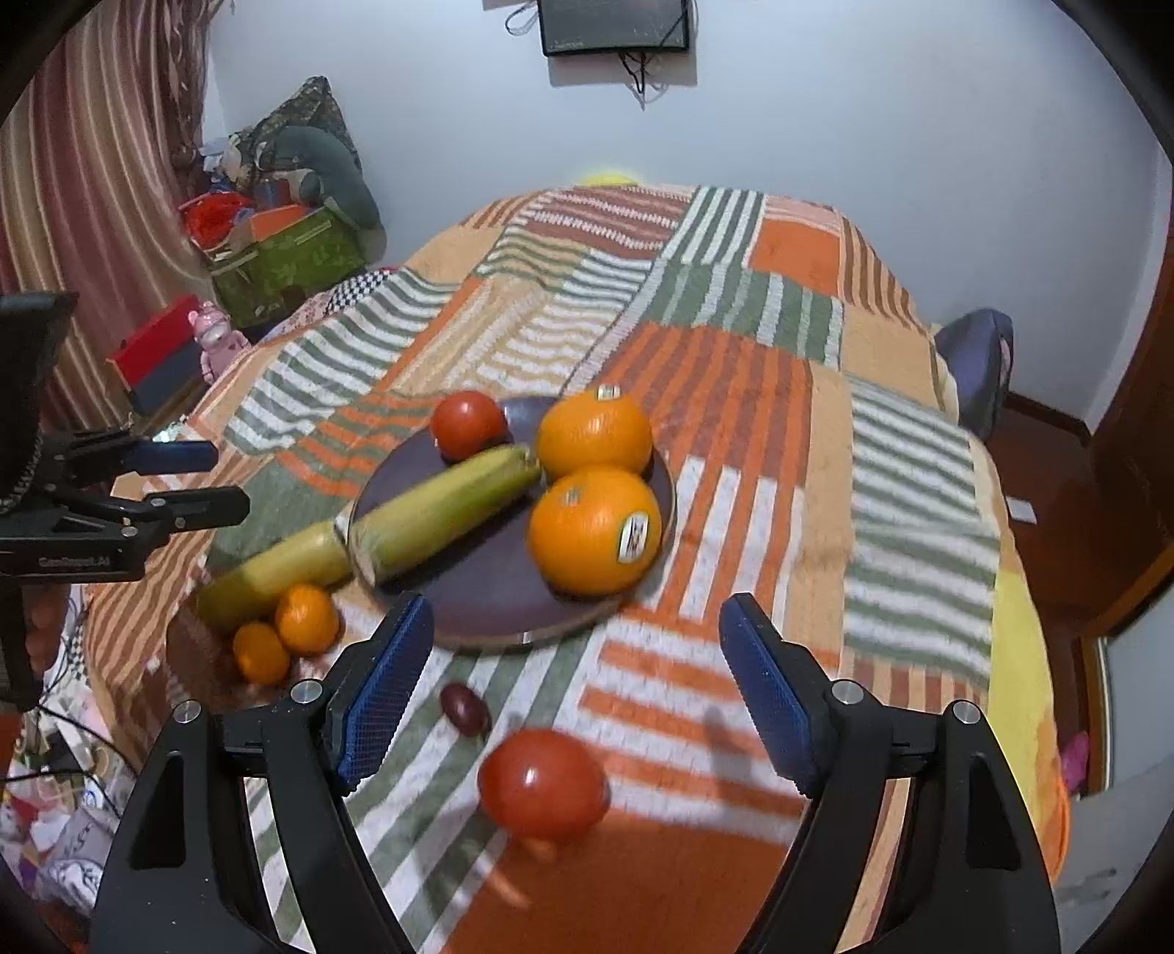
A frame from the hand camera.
A scanner reads this picture one horizontal line at a time, beginning with the bottom line. Which of the large orange at (593, 534) or the small dark red fruit at (467, 710) does it reach first? the small dark red fruit
A time-of-flight sensor at the camera times light round trips. Which gives the longer round trip: the small dark red fruit at (467, 710) or the smaller red tomato at (467, 425)? the smaller red tomato
When rendering a z-buffer whose values increase with distance from the camera, which has the smaller value, the small dark red fruit at (467, 710) or the smaller red tomato at (467, 425)? the small dark red fruit
